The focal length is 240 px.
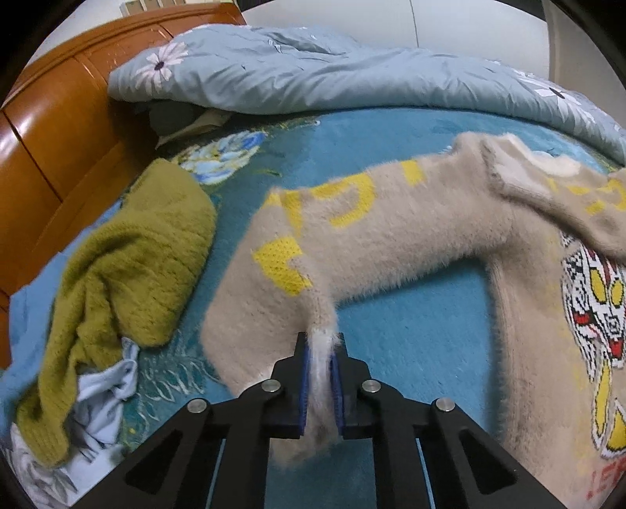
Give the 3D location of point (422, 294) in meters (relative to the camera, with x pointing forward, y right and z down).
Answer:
(0.147, 0.070, 0.014)

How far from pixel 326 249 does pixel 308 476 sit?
145 millimetres

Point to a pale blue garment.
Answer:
(105, 396)

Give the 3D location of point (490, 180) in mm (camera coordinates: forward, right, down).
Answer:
(133, 130, -69)

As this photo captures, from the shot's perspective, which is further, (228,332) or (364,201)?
(364,201)

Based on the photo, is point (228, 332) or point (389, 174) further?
point (389, 174)

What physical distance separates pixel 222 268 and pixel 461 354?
197 millimetres

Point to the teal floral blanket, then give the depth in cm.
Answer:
(411,340), 13.2 cm

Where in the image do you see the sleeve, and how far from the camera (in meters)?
(352,234), 0.163 meters

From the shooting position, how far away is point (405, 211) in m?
0.155

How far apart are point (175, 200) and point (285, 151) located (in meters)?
0.168

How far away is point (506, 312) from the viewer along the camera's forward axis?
0.115 meters

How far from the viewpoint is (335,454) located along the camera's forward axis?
10.2 cm

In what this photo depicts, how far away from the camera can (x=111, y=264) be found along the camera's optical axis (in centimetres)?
14.4

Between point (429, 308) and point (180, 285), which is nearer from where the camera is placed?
point (429, 308)

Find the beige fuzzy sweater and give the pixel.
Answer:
(527, 333)

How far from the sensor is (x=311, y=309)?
116 millimetres

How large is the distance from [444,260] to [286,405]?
0.129 m

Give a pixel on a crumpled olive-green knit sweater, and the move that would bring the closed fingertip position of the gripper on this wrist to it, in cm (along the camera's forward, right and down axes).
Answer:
(129, 274), offset (2.2, -15.3, -3.4)

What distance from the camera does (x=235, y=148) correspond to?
1.232ft

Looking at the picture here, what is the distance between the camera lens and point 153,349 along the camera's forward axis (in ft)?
0.548

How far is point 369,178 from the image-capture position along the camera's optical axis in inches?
7.41
